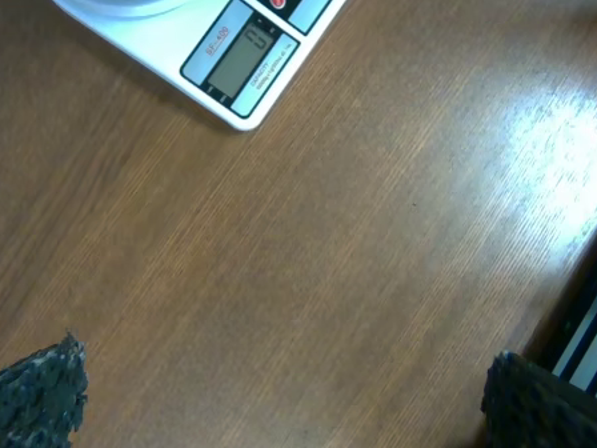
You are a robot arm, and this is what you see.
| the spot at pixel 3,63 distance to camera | 300 millimetres. |
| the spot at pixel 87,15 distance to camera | 283 millimetres. |
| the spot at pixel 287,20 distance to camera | 297 millimetres. |
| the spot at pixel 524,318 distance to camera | 310 millimetres. |
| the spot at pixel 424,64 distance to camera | 319 millimetres. |
